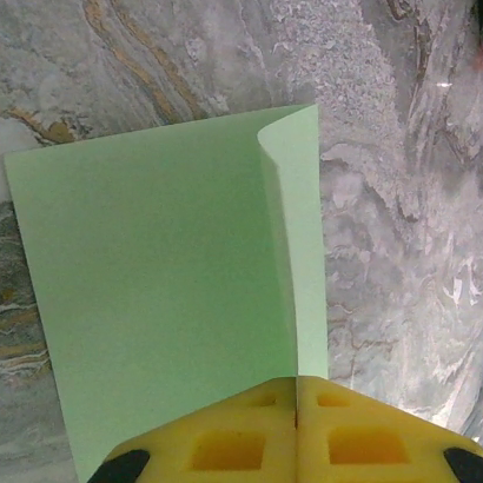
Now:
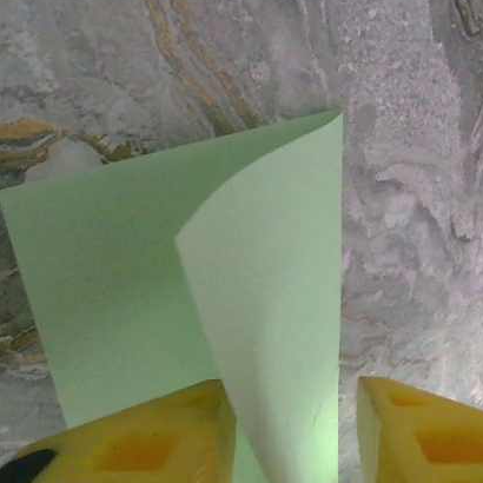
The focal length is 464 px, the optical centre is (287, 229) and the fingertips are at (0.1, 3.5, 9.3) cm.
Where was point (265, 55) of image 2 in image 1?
[199, 32]
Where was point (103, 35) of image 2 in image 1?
[26, 5]
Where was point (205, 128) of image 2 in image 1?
[144, 106]
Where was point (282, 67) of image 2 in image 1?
[217, 44]
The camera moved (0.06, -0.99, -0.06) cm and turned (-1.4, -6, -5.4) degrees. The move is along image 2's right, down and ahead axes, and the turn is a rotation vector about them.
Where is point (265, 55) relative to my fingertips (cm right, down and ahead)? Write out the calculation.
Match in image 1: (199, 32)
Lens distortion: small
Corrected for the turn = (199, 32) rotated by (1.4, 6, 5.4) degrees = (267, 16)
Shift in y = 16 − 55 = -39 px
Pixels from centre = 16 − 229 = -213 px
Depth = (focal length × move down − pixels from centre × move ahead) / shift = (464 × (-0.99) − (-213) × (-0.06)) / (-39) = (-459.36 − 12.78) / (-39) = -472.14 / (-39) = 12.1 cm
Right of the camera = (x − centre x) × depth / focal length = (265 − 287) × 12.1 / 464 = -0.6 cm
Down from the camera = (y − centre y) × depth / focal length = (55 − 229) × 12.1 / 464 = -4.5 cm
From the fingertips = (right, down, depth) − fingertips = (-0.6, -4.5, 12.1) − (0.1, 3.5, 9.3) = (-0.7, -8.0, 2.8) cm
Between the fingers? no
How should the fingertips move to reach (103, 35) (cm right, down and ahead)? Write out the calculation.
Match in image 1: (26, 5)
Lens distortion: small
Corrected for the turn = (26, 5) rotated by (1.4, 6, 5.4) degrees = (105, -18)
Shift in y = -18 − 35 = -53 px
Pixels from centre = -18 − 229 = -247 px
Depth = (focal length × move down − pixels from centre × move ahead) / shift = (464 × (-0.99) − (-247) × (-0.06)) / (-53) = (-459.36 − 14.82) / (-53) = -474.18 / (-53) = 8.9 cm
Right of the camera = (x − centre x) × depth / focal length = (103 − 287) × 8.9 / 464 = -3.5 cm
Down from the camera = (y − centre y) × depth / focal length = (35 − 229) × 8.9 / 464 = -3.7 cm
From the fingertips = (right, down, depth) − fingertips = (-3.5, -3.7, 8.9) − (0.1, 3.5, 9.3) = (-3.6, -7.2, -0.4) cm
Between the fingers? no
